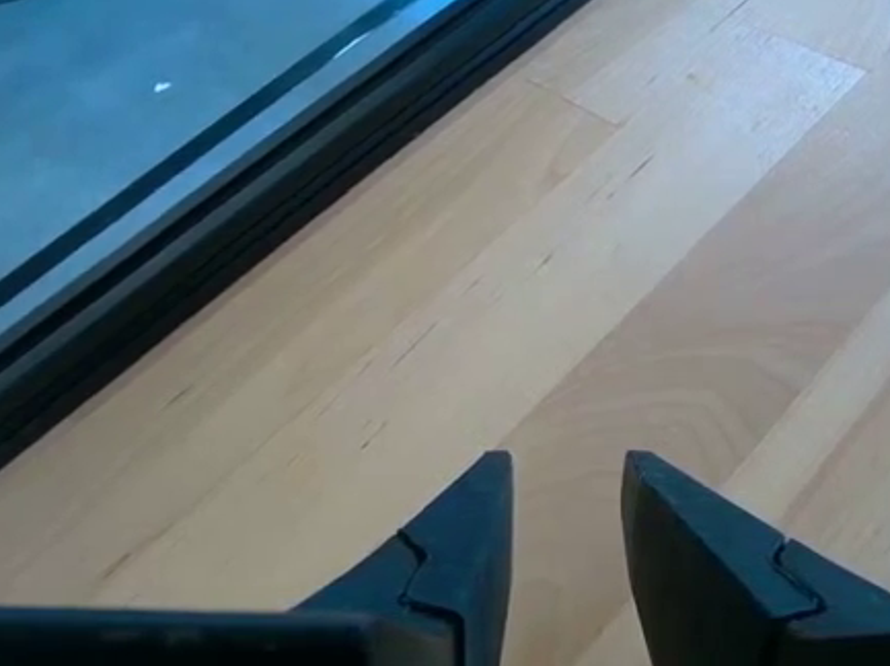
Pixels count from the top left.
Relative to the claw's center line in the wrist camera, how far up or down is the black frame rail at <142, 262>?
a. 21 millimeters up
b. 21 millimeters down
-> a
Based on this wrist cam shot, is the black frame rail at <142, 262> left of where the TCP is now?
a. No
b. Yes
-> b
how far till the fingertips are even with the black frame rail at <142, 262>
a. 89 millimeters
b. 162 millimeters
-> a
